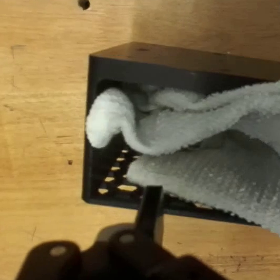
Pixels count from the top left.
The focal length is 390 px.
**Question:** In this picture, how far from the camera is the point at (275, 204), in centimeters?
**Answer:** 18.1

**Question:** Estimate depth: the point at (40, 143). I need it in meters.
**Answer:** 0.356

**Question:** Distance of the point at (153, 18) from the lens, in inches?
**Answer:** 12.2

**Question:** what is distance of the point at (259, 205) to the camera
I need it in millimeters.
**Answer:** 182

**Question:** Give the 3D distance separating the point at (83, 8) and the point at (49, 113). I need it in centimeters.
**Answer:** 9.2

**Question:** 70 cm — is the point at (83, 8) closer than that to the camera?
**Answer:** Yep

